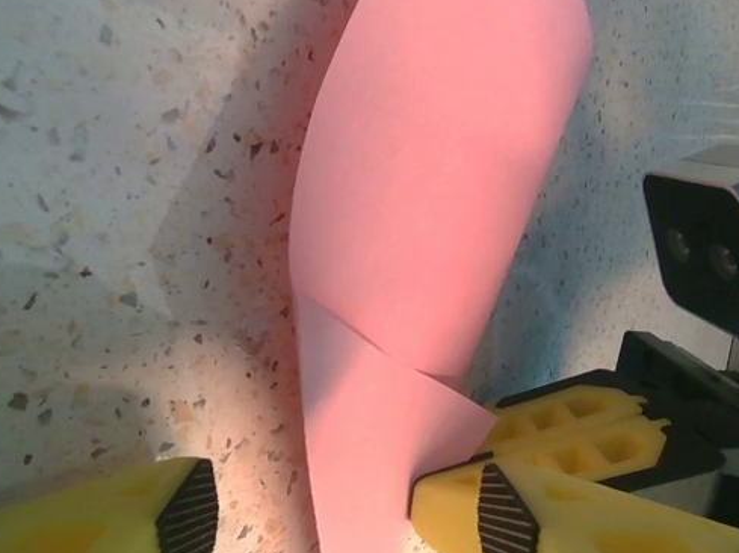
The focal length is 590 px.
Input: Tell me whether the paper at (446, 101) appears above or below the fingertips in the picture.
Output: In the picture, the paper at (446, 101) is above the fingertips.
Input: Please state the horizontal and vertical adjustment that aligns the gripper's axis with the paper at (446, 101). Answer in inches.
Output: Move 0.9 inches to the right and 1.8 inches up.
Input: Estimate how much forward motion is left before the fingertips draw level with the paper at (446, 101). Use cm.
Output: Close to 7.4 centimeters.
